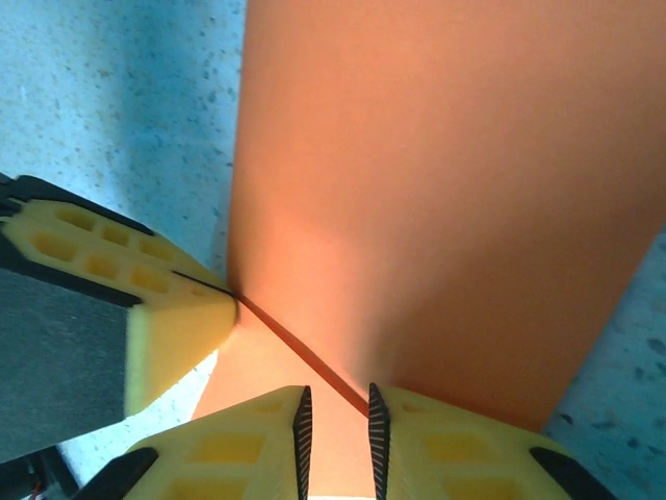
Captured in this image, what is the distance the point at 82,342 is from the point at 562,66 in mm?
110

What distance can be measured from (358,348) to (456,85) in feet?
0.209

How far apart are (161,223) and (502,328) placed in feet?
0.430

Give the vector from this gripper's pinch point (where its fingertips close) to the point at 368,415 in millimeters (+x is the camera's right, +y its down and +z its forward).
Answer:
(7, 3, 2)

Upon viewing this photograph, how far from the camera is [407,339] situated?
92 millimetres

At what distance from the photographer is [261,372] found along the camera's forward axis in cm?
13.2

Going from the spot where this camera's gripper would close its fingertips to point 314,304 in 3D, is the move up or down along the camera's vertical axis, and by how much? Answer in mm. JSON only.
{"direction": "up", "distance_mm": 21}

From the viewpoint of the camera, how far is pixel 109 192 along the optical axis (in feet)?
0.611

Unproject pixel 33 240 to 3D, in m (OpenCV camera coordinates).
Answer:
(-0.071, -0.003, 0.096)

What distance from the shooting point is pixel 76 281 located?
9.0 centimetres

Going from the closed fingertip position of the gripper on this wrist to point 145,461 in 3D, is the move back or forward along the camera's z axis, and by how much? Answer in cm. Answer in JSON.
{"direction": "back", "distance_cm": 3.3}

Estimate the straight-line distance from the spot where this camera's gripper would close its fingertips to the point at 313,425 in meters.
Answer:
0.032

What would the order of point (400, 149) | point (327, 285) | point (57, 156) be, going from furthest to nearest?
point (57, 156) > point (327, 285) > point (400, 149)

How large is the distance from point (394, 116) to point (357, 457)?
0.088 m

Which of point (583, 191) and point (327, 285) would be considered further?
point (327, 285)

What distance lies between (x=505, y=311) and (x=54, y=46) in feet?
0.776

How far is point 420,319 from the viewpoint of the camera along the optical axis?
8.9 cm

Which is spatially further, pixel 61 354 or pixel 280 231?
pixel 280 231

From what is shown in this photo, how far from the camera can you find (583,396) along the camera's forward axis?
7.0 centimetres

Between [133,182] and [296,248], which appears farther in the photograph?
[133,182]

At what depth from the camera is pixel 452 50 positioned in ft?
0.242

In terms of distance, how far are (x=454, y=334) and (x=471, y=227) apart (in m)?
0.023

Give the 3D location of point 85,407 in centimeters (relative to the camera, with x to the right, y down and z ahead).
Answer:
(-6.2, 3.8, 10.1)

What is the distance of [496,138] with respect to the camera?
7.2cm

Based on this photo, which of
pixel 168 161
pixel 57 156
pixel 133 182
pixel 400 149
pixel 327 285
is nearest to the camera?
pixel 400 149

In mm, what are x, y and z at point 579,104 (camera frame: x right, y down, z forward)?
(38, -23, 63)

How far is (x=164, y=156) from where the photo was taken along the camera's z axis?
148 mm
